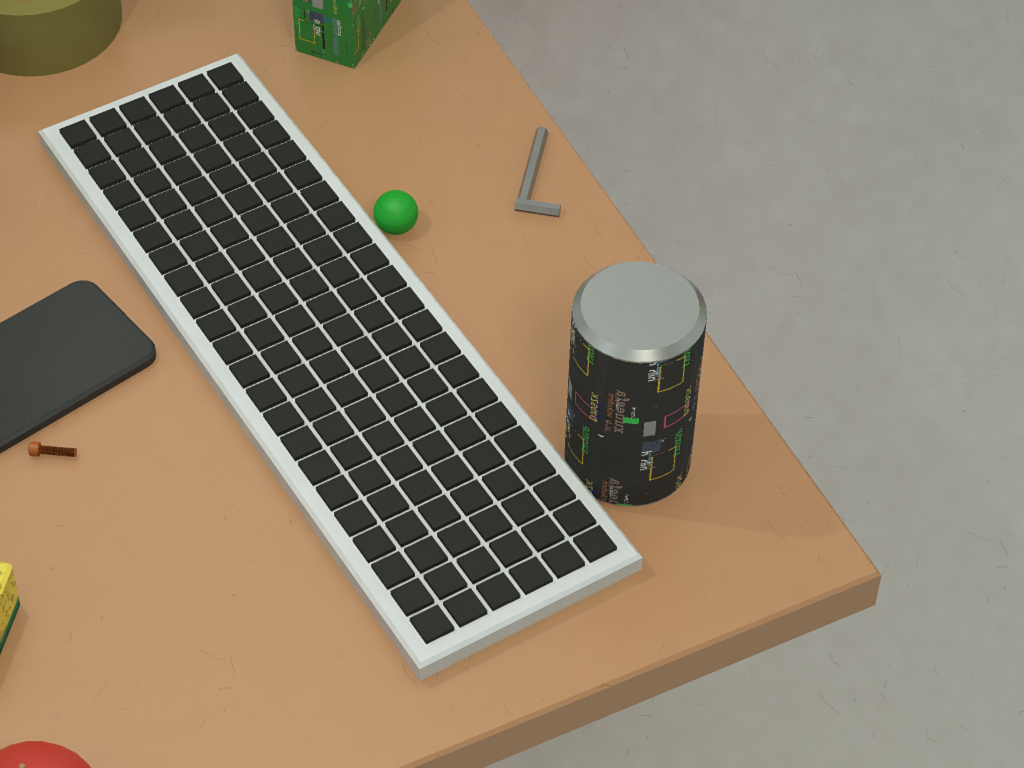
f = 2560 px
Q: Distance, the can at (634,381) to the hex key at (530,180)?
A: 0.8 feet.
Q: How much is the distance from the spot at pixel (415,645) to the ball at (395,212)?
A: 0.9 feet.
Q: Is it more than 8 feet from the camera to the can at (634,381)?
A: No.
